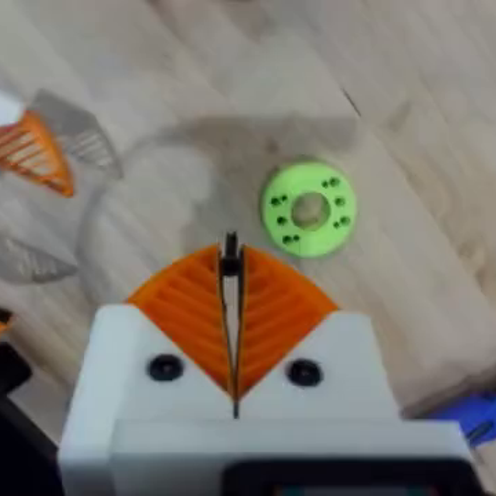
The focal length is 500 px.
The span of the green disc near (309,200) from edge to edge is 88 millimetres.
